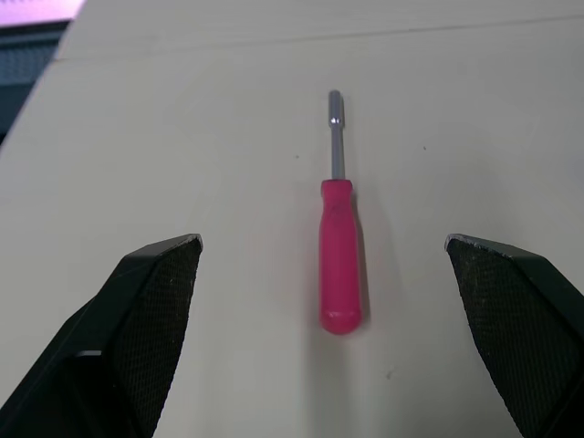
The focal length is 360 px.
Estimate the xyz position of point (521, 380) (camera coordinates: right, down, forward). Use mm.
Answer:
(44, 31, 69)

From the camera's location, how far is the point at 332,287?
0.173 metres

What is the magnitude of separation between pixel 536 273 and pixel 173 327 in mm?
76

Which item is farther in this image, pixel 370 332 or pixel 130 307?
pixel 370 332

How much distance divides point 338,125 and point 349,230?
3.57 inches

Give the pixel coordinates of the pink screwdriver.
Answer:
(339,255)

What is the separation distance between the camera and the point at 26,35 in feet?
2.392

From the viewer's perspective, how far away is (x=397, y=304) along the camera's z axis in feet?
0.601

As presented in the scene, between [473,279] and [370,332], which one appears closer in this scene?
[473,279]

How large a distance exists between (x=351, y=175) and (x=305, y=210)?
1.52 inches

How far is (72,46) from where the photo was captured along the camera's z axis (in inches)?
14.01

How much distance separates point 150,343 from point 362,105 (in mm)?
235

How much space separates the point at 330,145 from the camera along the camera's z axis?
242 millimetres

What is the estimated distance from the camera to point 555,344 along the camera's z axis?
2.41 inches

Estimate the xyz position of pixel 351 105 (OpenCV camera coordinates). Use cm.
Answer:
(4.3, -8.3, 26.3)

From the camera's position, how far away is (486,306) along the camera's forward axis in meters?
0.081

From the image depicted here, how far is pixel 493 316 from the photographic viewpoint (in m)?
0.079
